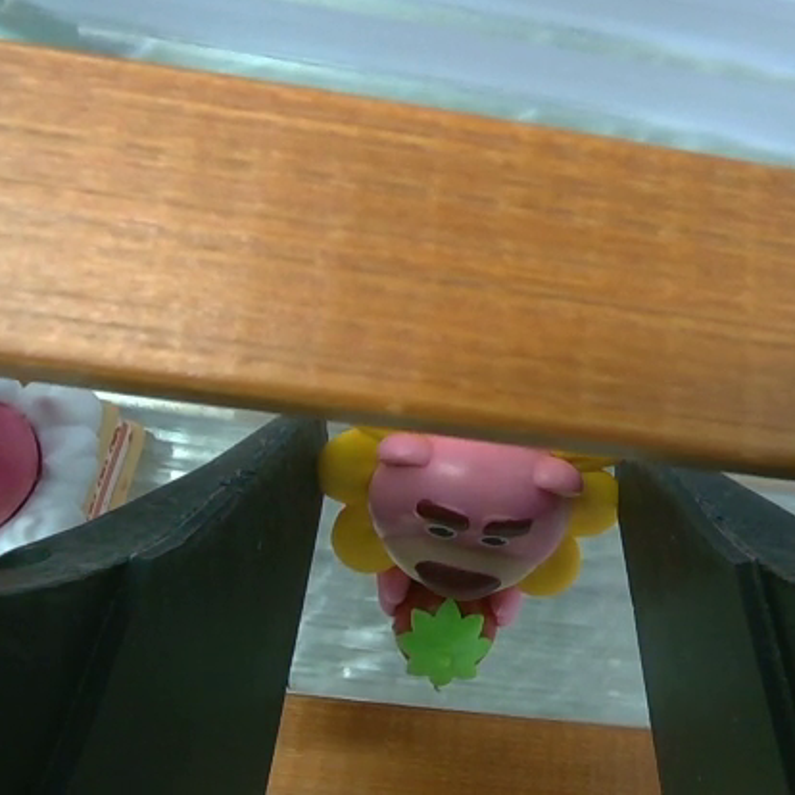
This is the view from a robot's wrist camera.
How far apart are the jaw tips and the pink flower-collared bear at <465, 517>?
Around 0.036 m, I'd say.
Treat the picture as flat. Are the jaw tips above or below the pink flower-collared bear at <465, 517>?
In the picture, the jaw tips are above the pink flower-collared bear at <465, 517>.
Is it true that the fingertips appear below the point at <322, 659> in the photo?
No.
